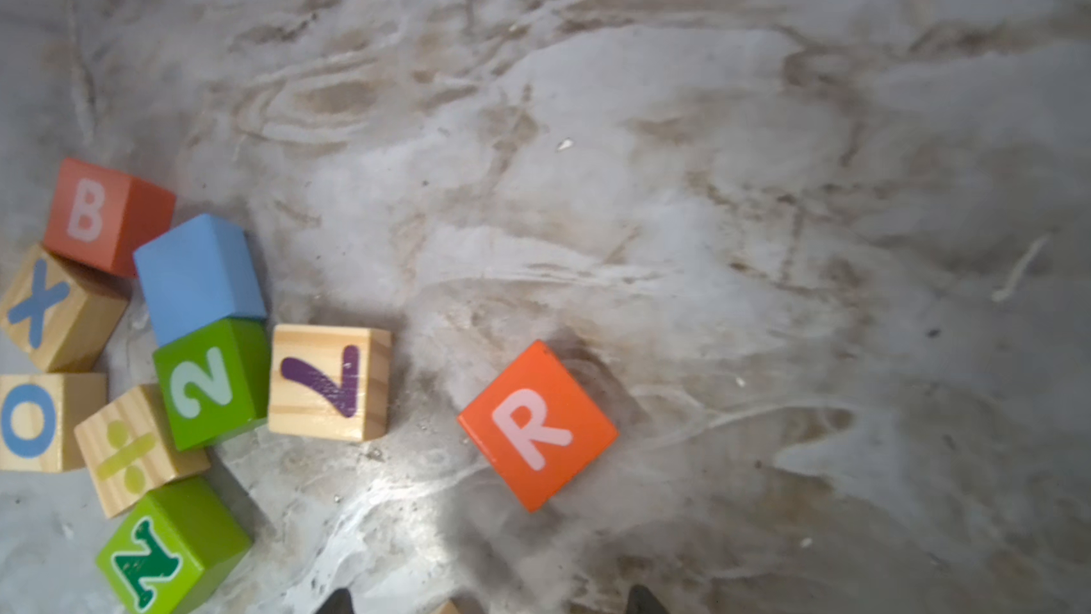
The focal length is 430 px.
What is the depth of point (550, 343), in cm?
12.1
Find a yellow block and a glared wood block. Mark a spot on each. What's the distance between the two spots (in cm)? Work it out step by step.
Yellow block: pixel (134, 459), depth: about 13.2 cm
Glared wood block: pixel (45, 404), depth: about 14.0 cm
Gap in the image plane: about 3.9 cm
Depth gap = 14.0 - 13.2 = 0.8 cm
Total distance = sqrt(gap in the image plane^2 + depth gap^2) = sqrt(3.9^2 + 0.8^2) = 4.0 cm
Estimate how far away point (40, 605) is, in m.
0.16
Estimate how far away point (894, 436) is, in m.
0.10
